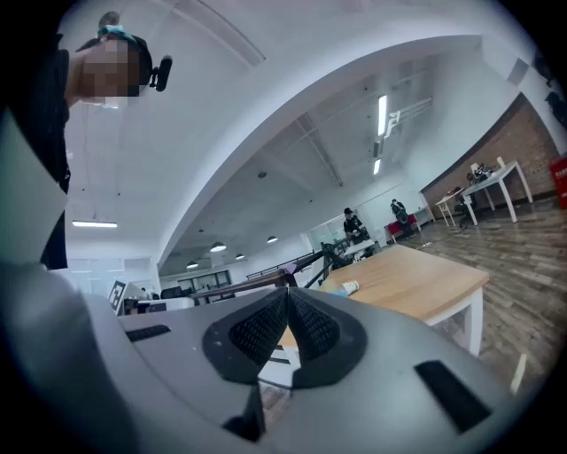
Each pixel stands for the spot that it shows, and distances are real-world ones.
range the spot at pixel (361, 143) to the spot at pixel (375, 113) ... 45.7 inches
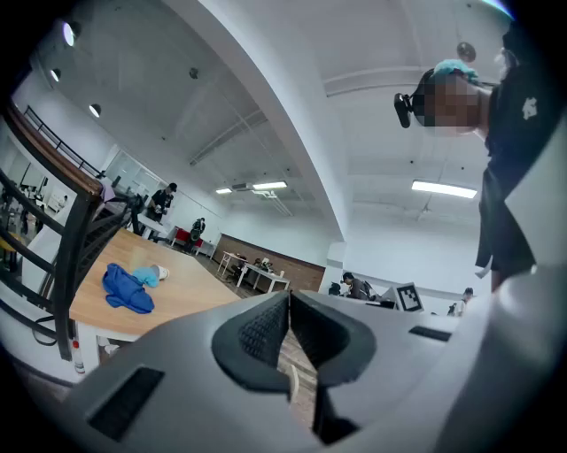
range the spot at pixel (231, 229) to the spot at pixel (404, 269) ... 258.6 inches
